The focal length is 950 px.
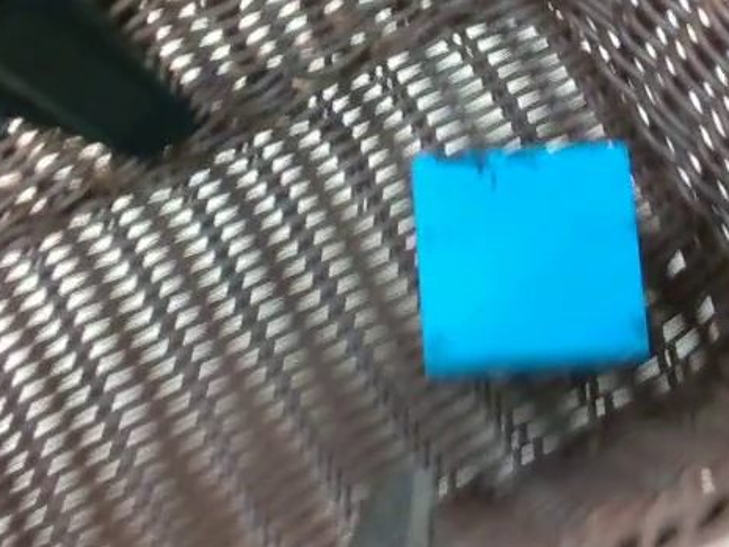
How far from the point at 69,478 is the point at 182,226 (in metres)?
0.098

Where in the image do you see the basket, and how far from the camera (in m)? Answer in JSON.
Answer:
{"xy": [168, 345], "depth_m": 0.346}

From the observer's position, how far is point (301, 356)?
0.341 meters

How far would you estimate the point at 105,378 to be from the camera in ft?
1.128

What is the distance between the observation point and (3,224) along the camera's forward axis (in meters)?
0.353

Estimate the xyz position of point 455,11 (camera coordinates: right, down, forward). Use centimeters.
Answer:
(3.4, -9.9, 36.1)

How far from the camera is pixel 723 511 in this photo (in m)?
0.196

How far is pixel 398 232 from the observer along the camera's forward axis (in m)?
0.349

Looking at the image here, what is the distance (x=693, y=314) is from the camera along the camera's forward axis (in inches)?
12.71

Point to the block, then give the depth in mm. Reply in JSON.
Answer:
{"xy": [527, 257], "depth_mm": 217}

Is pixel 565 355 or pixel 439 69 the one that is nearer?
pixel 565 355

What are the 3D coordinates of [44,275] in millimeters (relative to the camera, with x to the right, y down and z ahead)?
(-118, 1, 356)

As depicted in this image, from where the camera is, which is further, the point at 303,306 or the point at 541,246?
the point at 303,306

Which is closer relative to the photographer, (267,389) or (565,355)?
(565,355)

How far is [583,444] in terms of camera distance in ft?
1.030

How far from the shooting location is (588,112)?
13.68 inches

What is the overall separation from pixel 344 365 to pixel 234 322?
0.043 m

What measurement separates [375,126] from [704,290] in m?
0.133

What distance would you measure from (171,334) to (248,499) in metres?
0.065
